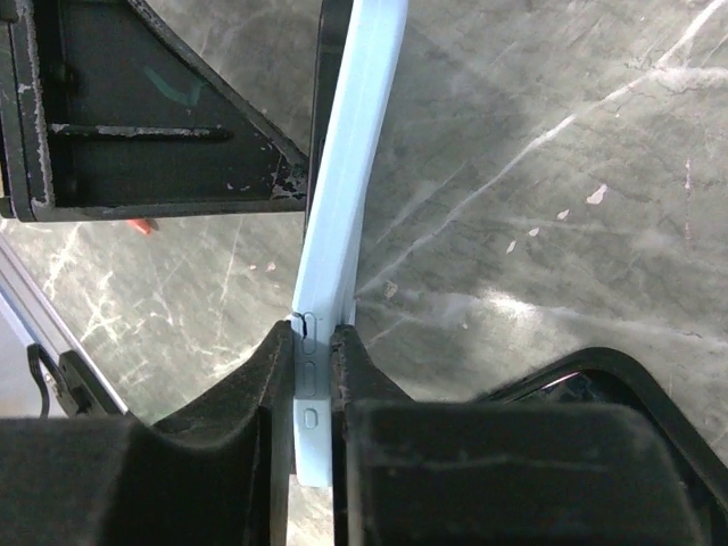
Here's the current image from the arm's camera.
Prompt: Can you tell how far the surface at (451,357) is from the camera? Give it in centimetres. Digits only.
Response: 19.3

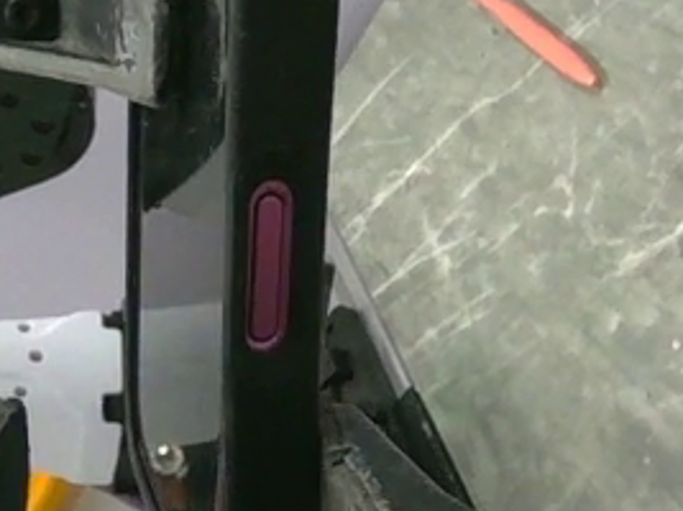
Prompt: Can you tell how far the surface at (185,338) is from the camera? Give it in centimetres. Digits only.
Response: 14.1

